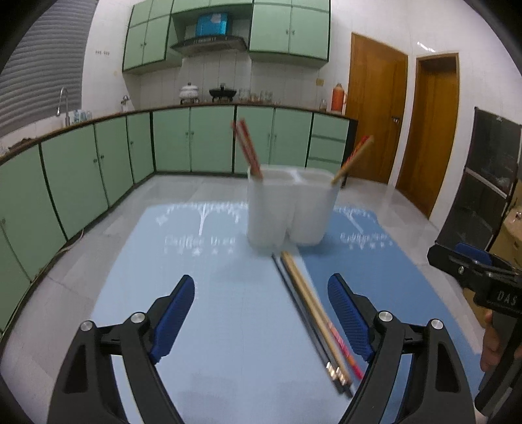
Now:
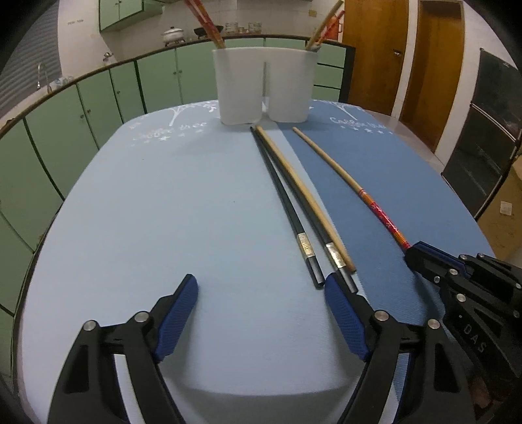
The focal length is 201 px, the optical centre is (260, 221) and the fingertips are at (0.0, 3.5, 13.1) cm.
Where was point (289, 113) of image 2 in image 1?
[308, 237]
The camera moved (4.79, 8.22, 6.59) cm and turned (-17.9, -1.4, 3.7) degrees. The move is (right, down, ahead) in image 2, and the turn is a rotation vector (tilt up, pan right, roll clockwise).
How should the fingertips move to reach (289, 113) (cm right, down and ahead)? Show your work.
In image 1: (308, 237)
Lens distortion: too large to triangulate
Depth ≈ 27.5 cm
Right of the camera ≈ 4.4 cm
Down from the camera ≈ -16.8 cm
Offset = (right, down, depth) - fingertips = (4.4, -16.8, 27.5) - (0.0, 3.5, 13.1) = (4.4, -20.3, 14.4) cm
Between the fingers? no
